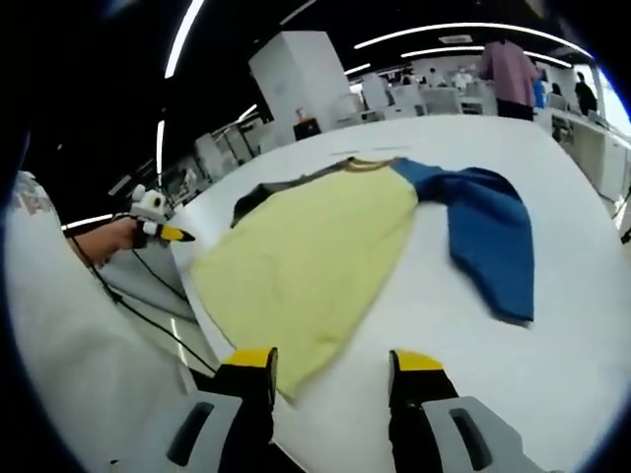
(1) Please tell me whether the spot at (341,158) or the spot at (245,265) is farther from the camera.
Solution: Looks like the spot at (341,158).
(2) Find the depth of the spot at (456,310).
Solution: That's 12.4 centimetres.
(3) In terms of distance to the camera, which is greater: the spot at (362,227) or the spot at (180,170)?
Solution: The spot at (180,170) is the more distant one.
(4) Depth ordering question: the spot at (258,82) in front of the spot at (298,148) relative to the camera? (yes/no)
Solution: No.
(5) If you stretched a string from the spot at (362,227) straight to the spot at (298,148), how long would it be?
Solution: That's roughly 99.5 centimetres.
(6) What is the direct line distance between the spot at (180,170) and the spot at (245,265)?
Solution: Roughly 581.3 centimetres in a straight line.
